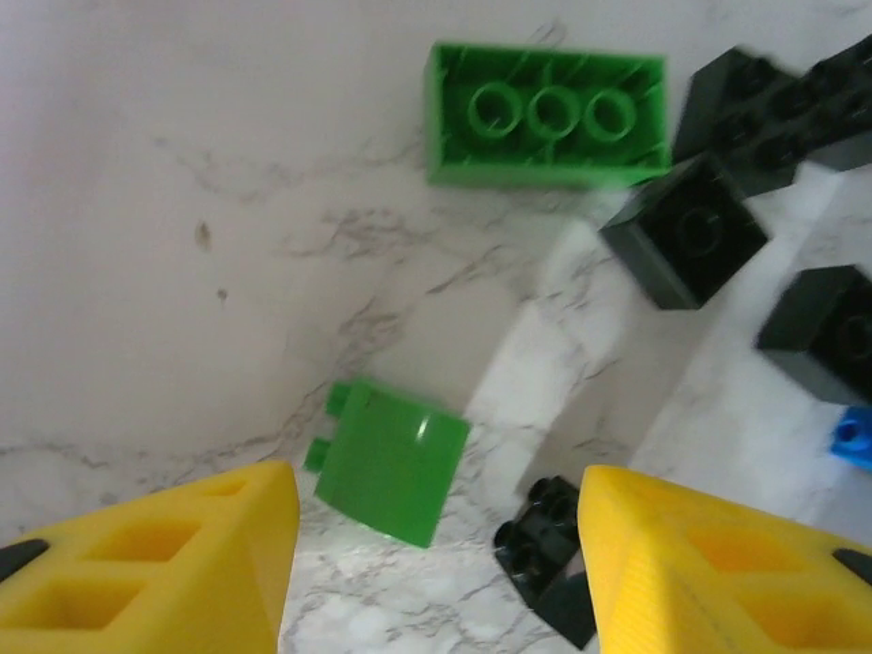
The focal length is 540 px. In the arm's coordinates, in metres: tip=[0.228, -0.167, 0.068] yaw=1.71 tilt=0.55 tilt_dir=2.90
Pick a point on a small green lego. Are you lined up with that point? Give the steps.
Small green lego: pixel (388, 461)
Where the gripper would land: (411, 450)
Offset right in the picture ≈ -0.006 m
Offset up in the picture ≈ -0.003 m
Picture right, in the arm's axes = (cos(yaw), sin(yaw)) = (cos(1.71), sin(1.71)) = (-0.139, 0.990)
Picture up, in the arm's axes = (-sin(yaw), cos(yaw)) = (-0.990, -0.139)
Move = offset right × picture right + offset up × picture up = -0.006 × (-0.139, 0.990) + (-0.003) × (-0.990, -0.139) = (0.004, -0.006) m
New position = tip + move = (0.228, -0.167) + (0.004, -0.006) = (0.232, -0.173) m
Distance to move = √(0.004² + (-0.006)²) = 0.007 m
Lined up (within 0.02 m)? 0.007 < 0.02, so yes
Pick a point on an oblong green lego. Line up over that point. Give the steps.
Oblong green lego: pixel (545, 116)
Where the gripper would land: (411, 450)
Offset right in the picture ≈ 0.037 m
Offset up in the picture ≈ 0.086 m
Picture right, in the arm's axes = (cos(yaw), sin(yaw)) = (cos(1.71), sin(1.71)) = (-0.139, 0.990)
Picture up, in the arm's axes = (-sin(yaw), cos(yaw)) = (-0.990, -0.139)
Move = offset right × picture right + offset up × picture up = 0.037 × (-0.139, 0.990) + 0.086 × (-0.990, -0.139) = (-0.090, 0.025) m
New position = tip + move = (0.228, -0.167) + (-0.090, 0.025) = (0.138, -0.142) m
Distance to move = √((-0.090)² + 0.025²) = 0.093 m
Already lined up (within 0.02 m)? 0.093 ≥ 0.02, so no
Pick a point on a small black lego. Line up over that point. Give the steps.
Small black lego: pixel (545, 538)
Where the gripper would land: (411, 450)
Offset right in the picture ≈ 0.036 m
Offset up in the picture ≈ -0.026 m
Picture right, in the arm's axes = (cos(yaw), sin(yaw)) = (cos(1.71), sin(1.71)) = (-0.139, 0.990)
Picture up, in the arm's axes = (-sin(yaw), cos(yaw)) = (-0.990, -0.139)
Move = offset right × picture right + offset up × picture up = 0.036 × (-0.139, 0.990) + (-0.026) × (-0.990, -0.139) = (0.021, 0.039) m
New position = tip + move = (0.228, -0.167) + (0.021, 0.039) = (0.249, -0.128) m
Distance to move = √(0.021² + 0.039²) = 0.044 m
Already lined up (within 0.02 m)? 0.044 ≥ 0.02, so no
